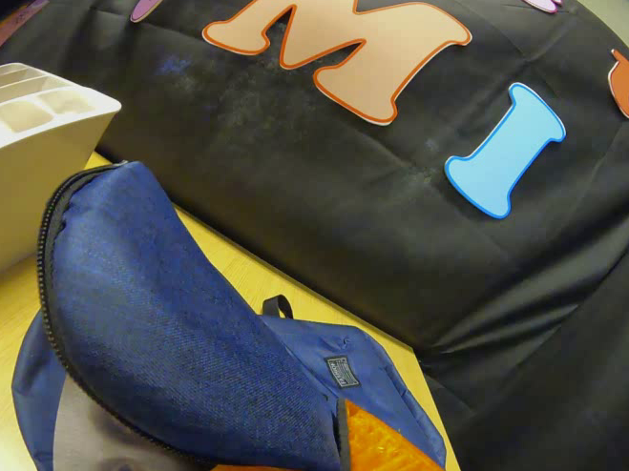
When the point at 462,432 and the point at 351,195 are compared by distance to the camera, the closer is the point at 351,195.
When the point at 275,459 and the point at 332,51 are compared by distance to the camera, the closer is the point at 275,459.
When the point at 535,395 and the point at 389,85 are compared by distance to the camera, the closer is the point at 389,85.
